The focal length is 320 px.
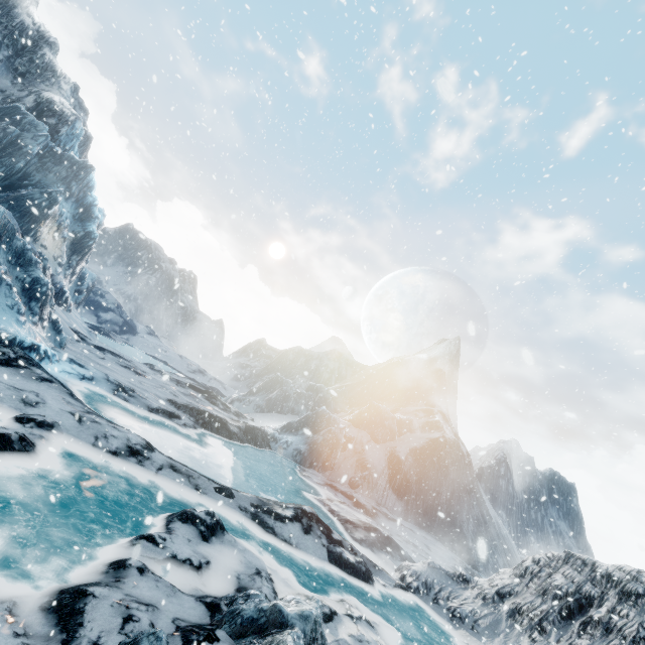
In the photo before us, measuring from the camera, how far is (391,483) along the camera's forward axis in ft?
110

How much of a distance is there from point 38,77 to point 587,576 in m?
56.0

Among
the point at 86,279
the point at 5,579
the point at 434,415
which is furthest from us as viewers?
the point at 434,415

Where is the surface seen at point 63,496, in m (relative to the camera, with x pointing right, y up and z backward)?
(-5.78, -3.89, -7.21)

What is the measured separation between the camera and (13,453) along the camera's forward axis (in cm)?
714

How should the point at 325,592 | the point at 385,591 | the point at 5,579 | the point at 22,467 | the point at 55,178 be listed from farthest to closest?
1. the point at 55,178
2. the point at 385,591
3. the point at 325,592
4. the point at 22,467
5. the point at 5,579

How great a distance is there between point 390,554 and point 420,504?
19057mm

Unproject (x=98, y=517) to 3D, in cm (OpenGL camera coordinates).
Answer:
(-502, -437, -722)

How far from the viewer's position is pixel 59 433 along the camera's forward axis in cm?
929

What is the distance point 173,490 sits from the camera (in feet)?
33.3

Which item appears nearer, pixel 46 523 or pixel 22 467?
pixel 46 523

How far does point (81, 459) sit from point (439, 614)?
13935 millimetres

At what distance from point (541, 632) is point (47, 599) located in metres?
15.7

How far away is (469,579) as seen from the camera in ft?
46.8

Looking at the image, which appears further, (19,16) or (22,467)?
(19,16)

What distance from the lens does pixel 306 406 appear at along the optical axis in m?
49.8

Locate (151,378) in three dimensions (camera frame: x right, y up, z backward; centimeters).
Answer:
(-1491, -488, -2814)

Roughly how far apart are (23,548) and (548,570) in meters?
18.1

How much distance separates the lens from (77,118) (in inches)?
1294

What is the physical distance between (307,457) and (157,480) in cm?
2328

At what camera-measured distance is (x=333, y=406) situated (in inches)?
2094

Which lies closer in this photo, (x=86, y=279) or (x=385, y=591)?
(x=385, y=591)

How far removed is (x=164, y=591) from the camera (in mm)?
5320
